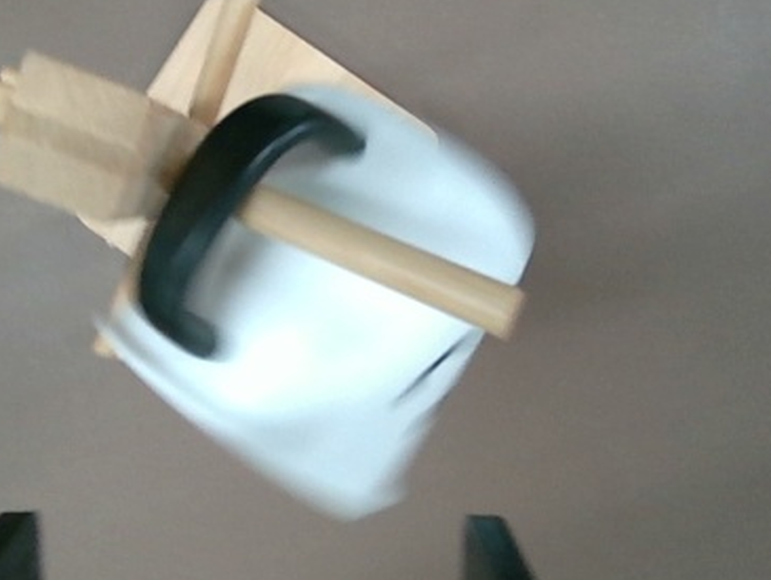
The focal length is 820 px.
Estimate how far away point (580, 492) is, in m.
0.49
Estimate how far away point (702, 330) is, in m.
0.48
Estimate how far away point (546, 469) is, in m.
0.49
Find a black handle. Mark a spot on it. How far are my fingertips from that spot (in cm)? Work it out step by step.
Where the fingertips would meet: at (252, 569), depth: about 16.4 cm
Black handle: at (277, 123), depth: about 16.9 cm
Forward = object depth - fingertip depth = 16.9 - 16.4 = 0.5 cm
Right of the fingertips: about 0.5 cm
Down from the fingertips: about -9.0 cm
Total distance = sqrt(forward^2 + right^2 + down^2) = sqrt(0.5^2 + 0.5^2 + (-9.0)^2) = 9.0 cm
